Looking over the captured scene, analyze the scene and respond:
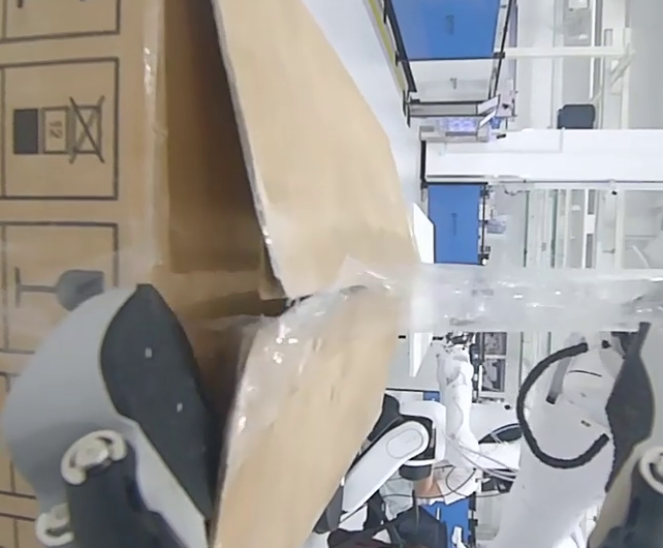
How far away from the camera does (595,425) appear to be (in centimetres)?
36.9

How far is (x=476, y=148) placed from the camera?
695.6 centimetres

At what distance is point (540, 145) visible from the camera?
21.776 feet

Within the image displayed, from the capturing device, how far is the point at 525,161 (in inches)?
264.88

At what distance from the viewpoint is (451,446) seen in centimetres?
192.7

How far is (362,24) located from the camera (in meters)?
3.809

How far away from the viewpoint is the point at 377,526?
2.637 meters

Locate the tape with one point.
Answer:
(544,295)
